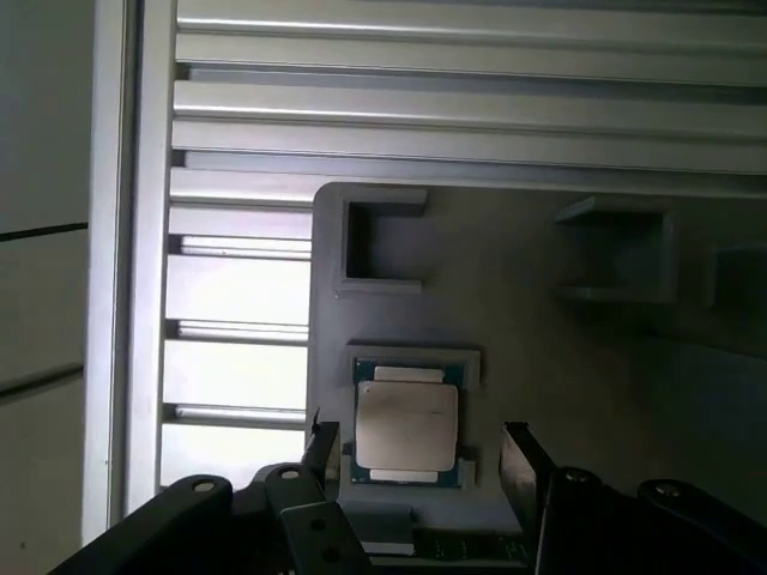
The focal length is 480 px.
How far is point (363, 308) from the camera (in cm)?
21.0
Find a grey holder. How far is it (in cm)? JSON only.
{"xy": [624, 236], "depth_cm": 20.1}
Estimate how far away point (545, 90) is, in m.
0.21
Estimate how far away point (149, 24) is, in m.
0.21
